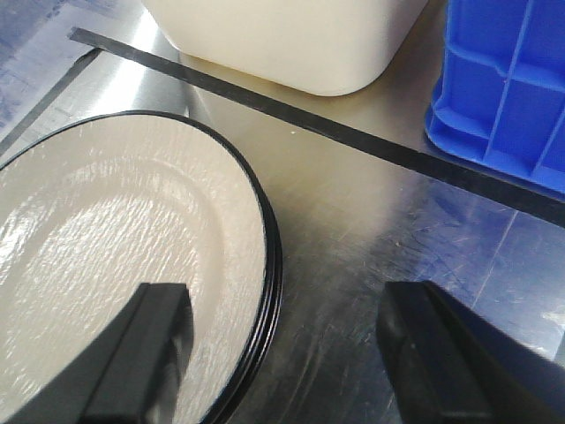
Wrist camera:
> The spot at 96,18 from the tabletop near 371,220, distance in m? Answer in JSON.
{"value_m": 0.380}
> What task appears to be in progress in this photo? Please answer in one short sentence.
The gripper appears to be positioned to grasp the rim of a plate on the metal surface.
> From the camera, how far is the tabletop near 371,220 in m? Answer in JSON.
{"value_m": 0.282}
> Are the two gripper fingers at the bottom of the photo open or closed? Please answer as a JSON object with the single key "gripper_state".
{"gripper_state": "open"}
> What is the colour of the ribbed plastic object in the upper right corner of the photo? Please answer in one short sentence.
The ribbed plastic object in the upper right corner is blue.
